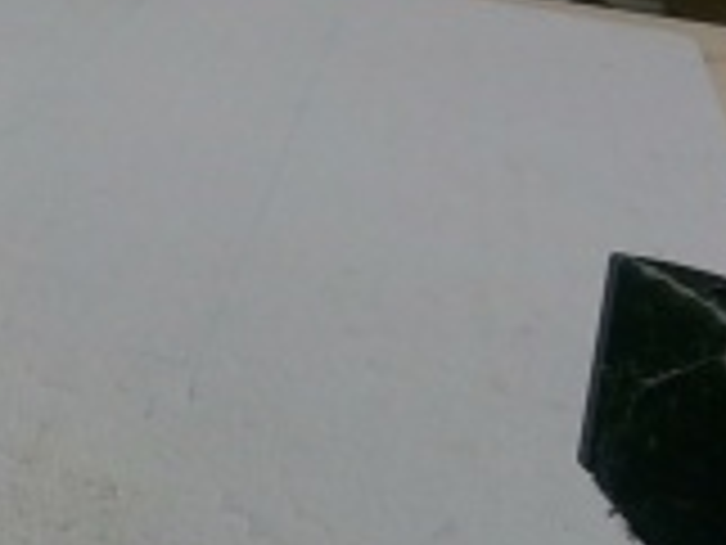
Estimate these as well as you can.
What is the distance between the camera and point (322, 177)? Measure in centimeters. 26.2 cm
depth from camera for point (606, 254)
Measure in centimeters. 25.4 cm
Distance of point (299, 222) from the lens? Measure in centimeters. 24.1 cm
